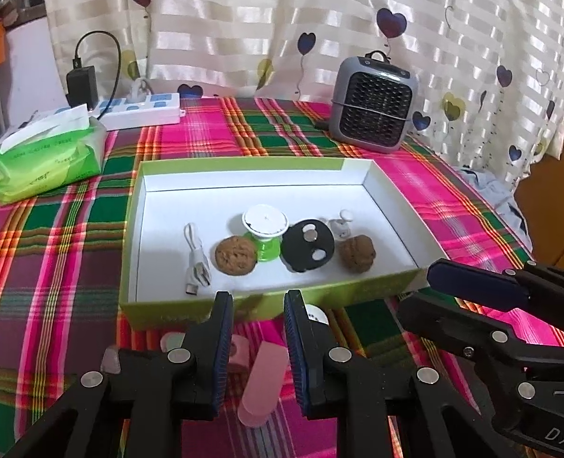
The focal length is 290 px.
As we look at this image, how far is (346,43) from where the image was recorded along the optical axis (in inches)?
17.94

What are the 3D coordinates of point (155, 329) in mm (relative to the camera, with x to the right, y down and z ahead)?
(-79, 64, 162)

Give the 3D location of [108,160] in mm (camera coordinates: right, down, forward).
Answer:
(-201, -81, 287)

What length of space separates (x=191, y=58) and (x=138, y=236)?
1.156ft

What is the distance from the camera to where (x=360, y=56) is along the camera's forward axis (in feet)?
1.585

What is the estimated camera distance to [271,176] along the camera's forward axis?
0.923 ft

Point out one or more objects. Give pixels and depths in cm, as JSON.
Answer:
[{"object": "box", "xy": [393, 279], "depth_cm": 19.4}, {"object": "pink case", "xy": [263, 382], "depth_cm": 13.4}]

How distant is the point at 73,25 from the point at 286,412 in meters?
0.555

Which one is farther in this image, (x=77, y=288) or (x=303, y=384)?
(x=77, y=288)

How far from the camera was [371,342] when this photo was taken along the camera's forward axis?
185mm

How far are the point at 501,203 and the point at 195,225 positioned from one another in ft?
2.130

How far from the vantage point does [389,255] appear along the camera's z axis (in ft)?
0.820

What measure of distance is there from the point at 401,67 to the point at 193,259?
0.568 meters

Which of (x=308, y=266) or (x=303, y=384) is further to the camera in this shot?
(x=308, y=266)

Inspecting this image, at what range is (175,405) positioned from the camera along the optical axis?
62 millimetres

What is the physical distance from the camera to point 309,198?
289mm

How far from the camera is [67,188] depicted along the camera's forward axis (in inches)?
9.49

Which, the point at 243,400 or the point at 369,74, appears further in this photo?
the point at 369,74
